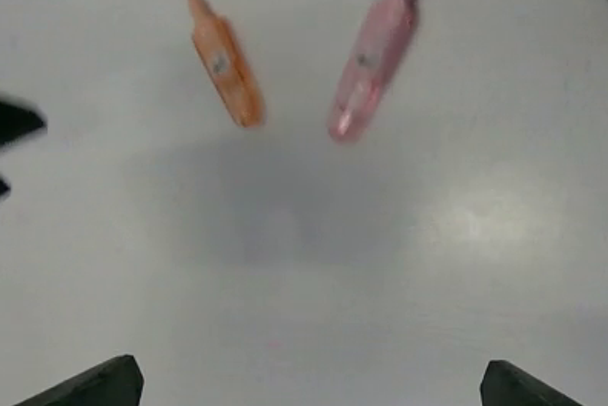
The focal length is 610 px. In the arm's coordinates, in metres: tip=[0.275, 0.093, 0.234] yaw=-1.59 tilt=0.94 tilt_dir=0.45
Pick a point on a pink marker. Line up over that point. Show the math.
Pink marker: pixel (390, 19)
Going straight down, the gripper lands at: (531, 306)
Offset right in the picture ~ -0.078 m
Offset up in the picture ~ 0.165 m
Picture right, in the arm's axes = (cos(yaw), sin(yaw)) = (cos(-1.59), sin(-1.59)) = (-0.019, -1.000)
Picture up, in the arm's axes = (-sin(yaw), cos(yaw)) = (1.000, -0.019)
Move = offset right * picture right + offset up * picture up = -0.078 * (-0.019, -1.000) + 0.165 * (1.000, -0.019) = (0.166, 0.075) m
Target = tip + move = (0.275, 0.093) + (0.166, 0.075) = (0.441, 0.168) m
Length of the move = sqrt(0.166**2 + 0.075**2) = 0.182 m
Lined up before the move (within 0.02 m)? 0.182 >= 0.02, so no
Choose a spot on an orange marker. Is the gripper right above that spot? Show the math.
Orange marker: pixel (214, 37)
Going straight down, the gripper lands at: (531, 306)
Offset right in the picture ~ -0.212 m
Offset up in the picture ~ 0.178 m
Picture right, in the arm's axes = (cos(yaw), sin(yaw)) = (cos(-1.59), sin(-1.59)) = (-0.019, -1.000)
Picture up, in the arm's axes = (-sin(yaw), cos(yaw)) = (1.000, -0.019)
Move = offset right * picture right + offset up * picture up = -0.212 * (-0.019, -1.000) + 0.178 * (1.000, -0.019) = (0.182, 0.209) m
Target = tip + move = (0.275, 0.093) + (0.182, 0.209) = (0.457, 0.302) m
Length of the move = sqrt(0.182**2 + 0.209**2) = 0.277 m
Lined up (within 0.02 m)? 0.277 >= 0.02, so no
